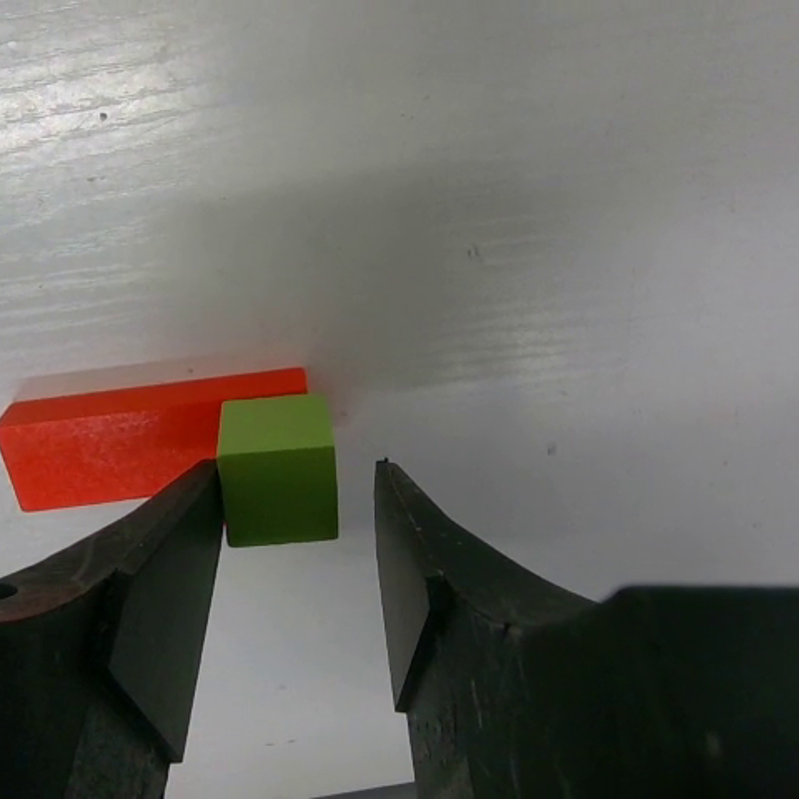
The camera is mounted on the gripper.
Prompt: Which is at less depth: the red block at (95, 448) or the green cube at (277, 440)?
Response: The green cube.

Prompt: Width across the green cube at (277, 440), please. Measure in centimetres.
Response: About 2.4 centimetres.

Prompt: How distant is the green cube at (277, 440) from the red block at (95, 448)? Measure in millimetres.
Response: About 50 millimetres.

